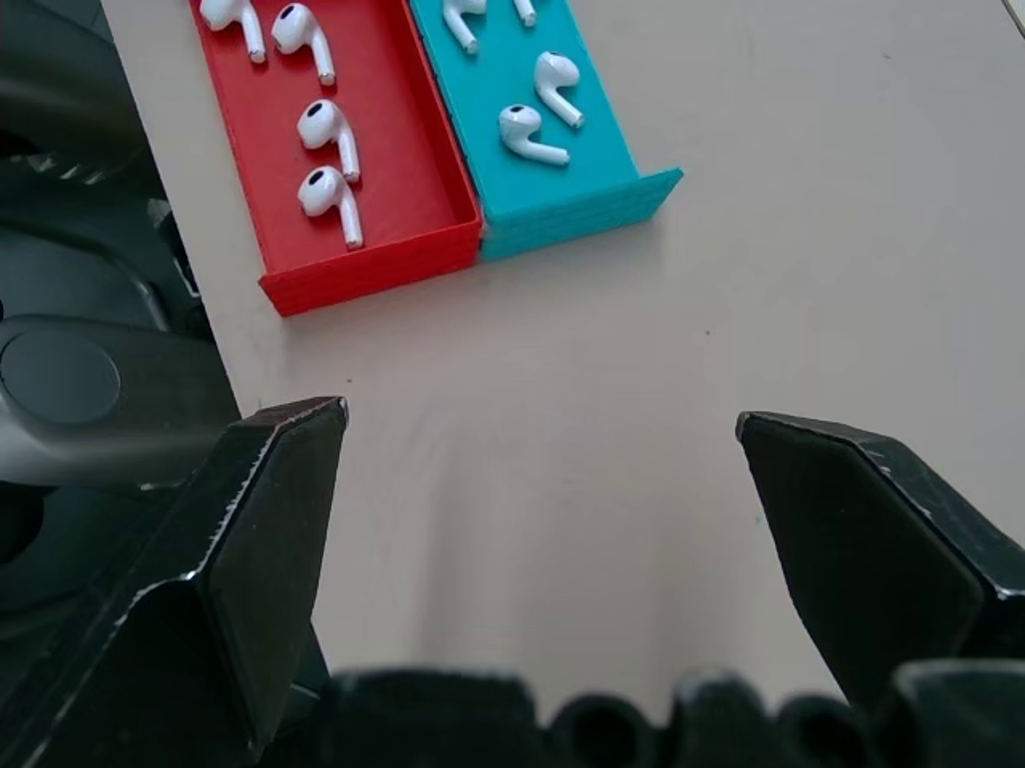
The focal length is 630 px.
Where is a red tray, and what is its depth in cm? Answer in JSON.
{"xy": [414, 192], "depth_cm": 23.5}
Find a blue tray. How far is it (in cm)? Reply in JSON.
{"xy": [486, 87], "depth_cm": 24.8}
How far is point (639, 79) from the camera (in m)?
0.260
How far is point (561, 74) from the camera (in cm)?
24.3
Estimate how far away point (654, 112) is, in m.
0.256
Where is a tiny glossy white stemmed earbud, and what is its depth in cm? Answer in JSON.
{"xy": [325, 191], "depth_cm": 21.9}
